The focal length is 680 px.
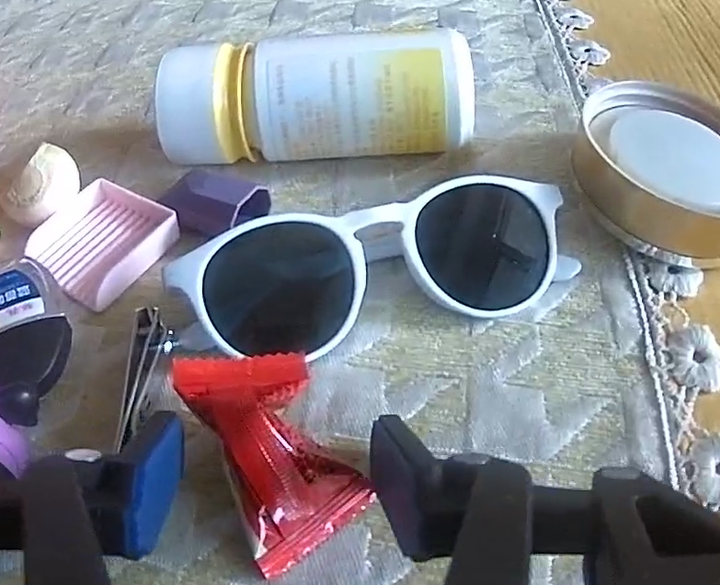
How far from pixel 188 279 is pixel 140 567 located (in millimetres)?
80

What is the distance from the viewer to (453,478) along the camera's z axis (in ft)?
0.312

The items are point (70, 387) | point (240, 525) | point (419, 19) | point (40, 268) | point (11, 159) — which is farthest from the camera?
point (419, 19)

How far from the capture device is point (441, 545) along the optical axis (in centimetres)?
9.3

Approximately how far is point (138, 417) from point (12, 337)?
5.0 cm

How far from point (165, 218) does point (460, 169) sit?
10.6 cm

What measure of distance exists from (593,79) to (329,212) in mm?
142

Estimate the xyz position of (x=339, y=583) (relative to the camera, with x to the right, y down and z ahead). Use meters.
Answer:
(-0.003, 0.068, 0.150)

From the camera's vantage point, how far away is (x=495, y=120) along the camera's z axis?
26.6cm

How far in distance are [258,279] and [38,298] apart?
2.77 inches

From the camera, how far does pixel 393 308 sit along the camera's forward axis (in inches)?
8.06

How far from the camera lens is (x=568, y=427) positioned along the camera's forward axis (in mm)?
174

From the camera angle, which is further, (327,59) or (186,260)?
(327,59)

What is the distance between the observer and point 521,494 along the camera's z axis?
0.085 meters

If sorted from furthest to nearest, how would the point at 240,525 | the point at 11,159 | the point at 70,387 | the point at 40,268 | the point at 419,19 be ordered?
1. the point at 419,19
2. the point at 11,159
3. the point at 40,268
4. the point at 70,387
5. the point at 240,525

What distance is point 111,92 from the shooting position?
0.975 feet

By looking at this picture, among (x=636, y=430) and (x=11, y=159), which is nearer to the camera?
(x=636, y=430)

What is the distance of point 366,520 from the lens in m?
0.161

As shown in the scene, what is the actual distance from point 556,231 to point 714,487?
100mm

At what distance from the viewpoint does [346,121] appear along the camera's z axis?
0.736ft

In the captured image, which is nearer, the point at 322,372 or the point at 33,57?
the point at 322,372

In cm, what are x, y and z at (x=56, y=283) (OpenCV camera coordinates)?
(-9.6, -0.2, 20.2)

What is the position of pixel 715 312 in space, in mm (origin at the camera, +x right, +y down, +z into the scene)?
(114, 7, 197)
